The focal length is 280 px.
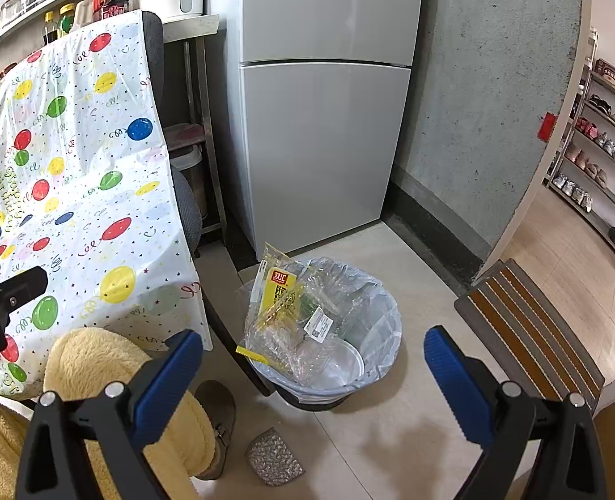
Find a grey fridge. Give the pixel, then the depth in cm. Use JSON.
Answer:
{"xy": [321, 102], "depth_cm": 60.2}

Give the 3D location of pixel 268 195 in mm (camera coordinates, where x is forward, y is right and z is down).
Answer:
(721, -104, -145)

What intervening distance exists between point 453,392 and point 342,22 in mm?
695

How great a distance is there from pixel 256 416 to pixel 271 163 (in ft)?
2.033

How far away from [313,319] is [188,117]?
94.1 cm

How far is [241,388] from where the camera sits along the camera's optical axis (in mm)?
614

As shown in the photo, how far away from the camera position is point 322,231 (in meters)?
0.935

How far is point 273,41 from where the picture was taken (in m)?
0.446

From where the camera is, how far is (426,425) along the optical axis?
0.546 metres

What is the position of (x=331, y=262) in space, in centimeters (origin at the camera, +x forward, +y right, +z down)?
(54.2, 4.7, 2.5)

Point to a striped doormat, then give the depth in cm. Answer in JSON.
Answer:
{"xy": [531, 335], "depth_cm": 69.4}

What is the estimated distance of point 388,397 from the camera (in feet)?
1.985

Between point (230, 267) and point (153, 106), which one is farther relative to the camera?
point (230, 267)

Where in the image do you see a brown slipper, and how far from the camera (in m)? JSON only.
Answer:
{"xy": [219, 420], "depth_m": 0.528}

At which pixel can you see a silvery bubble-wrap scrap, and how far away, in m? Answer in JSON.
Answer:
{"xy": [275, 456], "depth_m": 0.490}

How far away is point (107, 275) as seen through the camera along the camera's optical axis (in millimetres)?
260

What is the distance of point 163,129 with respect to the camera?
866mm

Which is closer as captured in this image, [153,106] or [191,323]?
[191,323]

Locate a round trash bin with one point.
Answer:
[383,344]

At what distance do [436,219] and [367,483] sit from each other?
857 millimetres

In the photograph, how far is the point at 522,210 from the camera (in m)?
0.659

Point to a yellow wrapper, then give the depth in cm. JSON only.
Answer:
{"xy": [279, 292], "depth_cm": 47.0}

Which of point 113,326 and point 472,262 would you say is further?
point 472,262
